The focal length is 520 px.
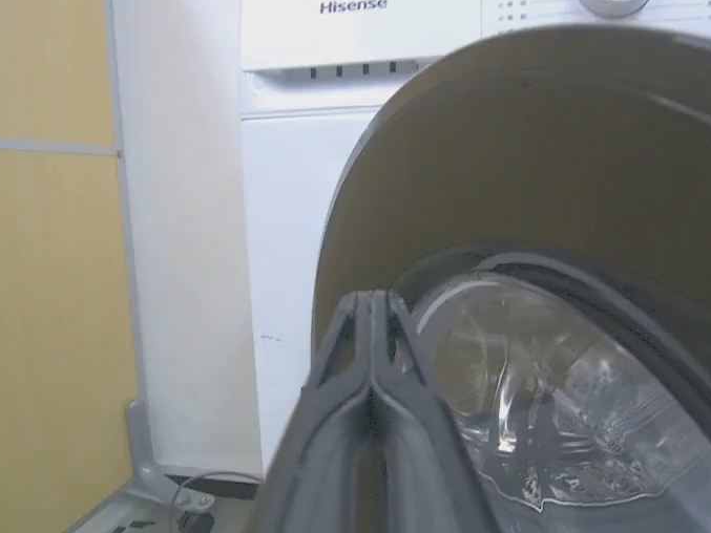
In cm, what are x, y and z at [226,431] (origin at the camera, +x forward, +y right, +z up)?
(113.0, -28.6, -36.6)

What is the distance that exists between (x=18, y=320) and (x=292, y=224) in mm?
658

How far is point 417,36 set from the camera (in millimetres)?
415

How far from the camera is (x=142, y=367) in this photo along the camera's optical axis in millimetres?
1138

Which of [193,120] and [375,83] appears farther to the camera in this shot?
[193,120]

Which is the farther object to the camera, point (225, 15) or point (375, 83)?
point (225, 15)

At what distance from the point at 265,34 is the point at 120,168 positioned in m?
0.741

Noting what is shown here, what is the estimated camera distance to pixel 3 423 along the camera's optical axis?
0.827 m

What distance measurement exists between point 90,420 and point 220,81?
0.701m

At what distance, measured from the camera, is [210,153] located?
1.036 m

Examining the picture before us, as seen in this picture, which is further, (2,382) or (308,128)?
(2,382)

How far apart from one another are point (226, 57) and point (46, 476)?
828 millimetres

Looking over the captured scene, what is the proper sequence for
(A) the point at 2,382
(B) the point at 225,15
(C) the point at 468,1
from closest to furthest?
(C) the point at 468,1 < (A) the point at 2,382 < (B) the point at 225,15

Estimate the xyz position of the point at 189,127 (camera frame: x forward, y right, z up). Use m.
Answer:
(1.038, -0.331, 0.276)

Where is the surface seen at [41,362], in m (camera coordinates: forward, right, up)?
(0.896, -0.543, -0.167)

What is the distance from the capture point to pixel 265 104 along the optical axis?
1.477ft

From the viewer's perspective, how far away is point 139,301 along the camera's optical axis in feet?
3.675

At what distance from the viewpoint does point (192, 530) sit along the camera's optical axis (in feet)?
3.349

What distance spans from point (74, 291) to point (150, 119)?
37.1 cm

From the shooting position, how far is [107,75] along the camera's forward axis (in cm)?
103.7

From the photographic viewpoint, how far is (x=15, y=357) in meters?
0.849

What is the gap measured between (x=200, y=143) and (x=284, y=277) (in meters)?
0.682

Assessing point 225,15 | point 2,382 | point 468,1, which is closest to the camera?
point 468,1
